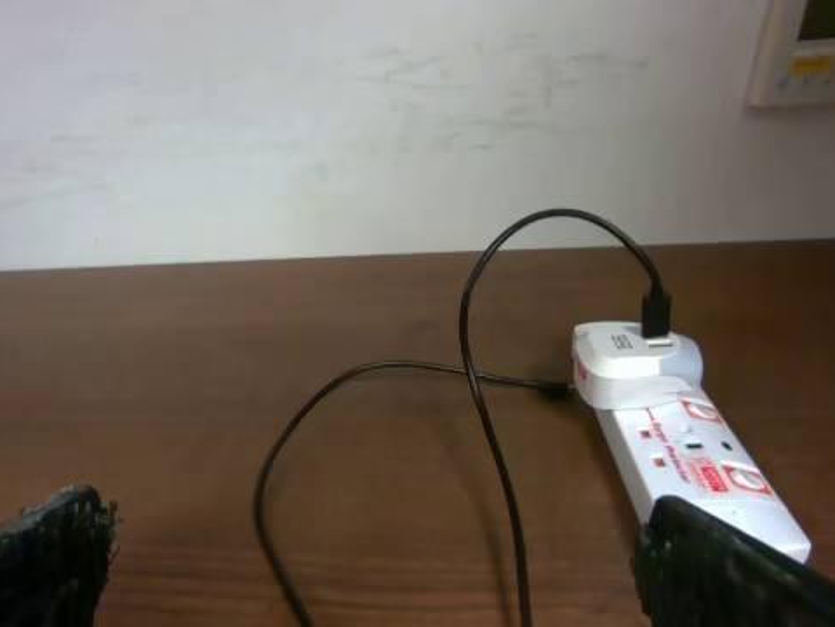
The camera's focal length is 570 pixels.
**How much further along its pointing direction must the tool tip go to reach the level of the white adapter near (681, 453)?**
About 17.3cm, forward only.

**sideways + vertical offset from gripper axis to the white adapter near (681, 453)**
The alignment correction needed for the white adapter near (681, 453) in the tool frame is 16.1cm to the right and 12.4cm down.

